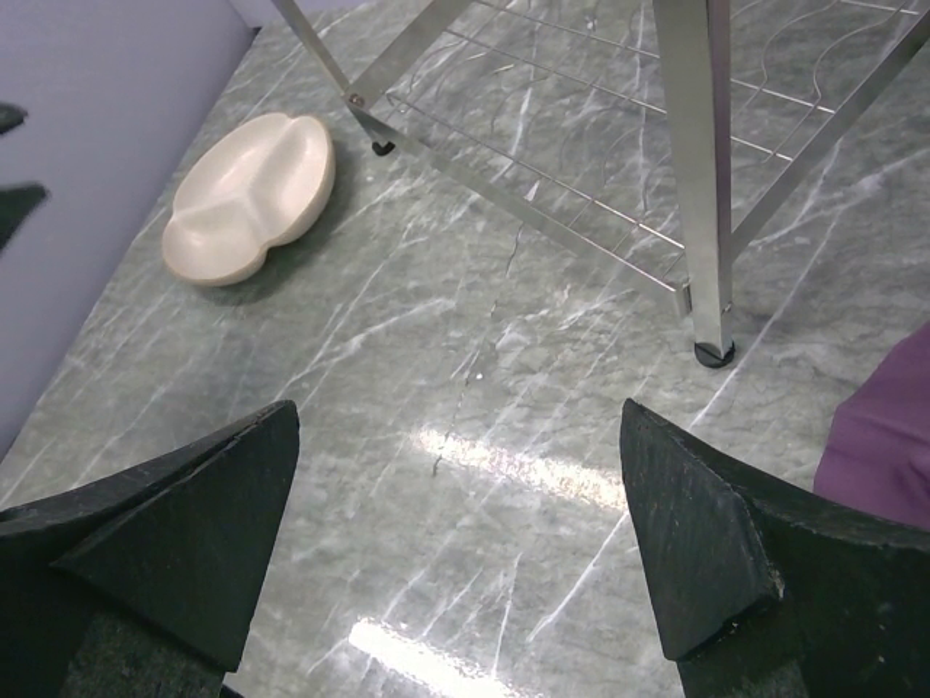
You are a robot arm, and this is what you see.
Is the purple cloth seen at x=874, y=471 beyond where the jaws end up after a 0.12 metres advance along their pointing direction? no
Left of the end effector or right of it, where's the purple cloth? Right!
